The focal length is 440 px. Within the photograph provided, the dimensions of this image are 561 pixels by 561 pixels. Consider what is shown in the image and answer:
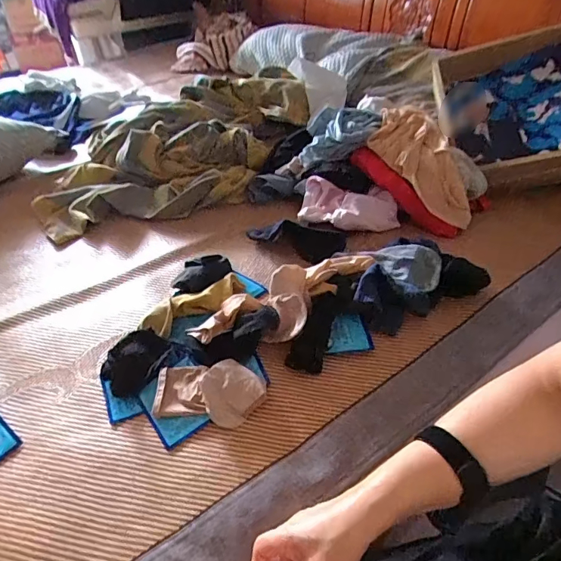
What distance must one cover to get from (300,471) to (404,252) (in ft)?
1.173

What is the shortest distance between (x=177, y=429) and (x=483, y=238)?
0.600m

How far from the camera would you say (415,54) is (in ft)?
3.968

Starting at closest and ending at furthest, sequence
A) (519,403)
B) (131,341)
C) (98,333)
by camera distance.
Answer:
1. (519,403)
2. (131,341)
3. (98,333)

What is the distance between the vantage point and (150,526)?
45.7 centimetres

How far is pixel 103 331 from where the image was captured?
26.31 inches

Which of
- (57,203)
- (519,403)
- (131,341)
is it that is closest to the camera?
(519,403)

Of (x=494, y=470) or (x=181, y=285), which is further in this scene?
(x=181, y=285)

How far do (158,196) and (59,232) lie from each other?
0.667 feet

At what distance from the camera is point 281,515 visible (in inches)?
18.32

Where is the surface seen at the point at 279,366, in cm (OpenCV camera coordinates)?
(-0.2, 11.4, 58.1)

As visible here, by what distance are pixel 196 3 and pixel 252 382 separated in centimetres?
186.1

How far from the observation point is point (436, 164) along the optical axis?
0.765 m

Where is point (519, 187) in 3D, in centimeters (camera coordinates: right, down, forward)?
(45.1, -17.6, 82.9)

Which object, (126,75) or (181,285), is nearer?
(181,285)

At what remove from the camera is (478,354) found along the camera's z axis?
597 mm

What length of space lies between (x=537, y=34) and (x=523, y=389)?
0.897 metres

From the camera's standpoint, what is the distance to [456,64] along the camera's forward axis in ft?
3.171

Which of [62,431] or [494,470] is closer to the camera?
[494,470]

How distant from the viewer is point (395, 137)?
82.3cm

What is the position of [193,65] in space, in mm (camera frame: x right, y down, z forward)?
(-319, -792, 1616)

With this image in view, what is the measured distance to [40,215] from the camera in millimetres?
924

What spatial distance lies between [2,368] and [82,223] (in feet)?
1.090
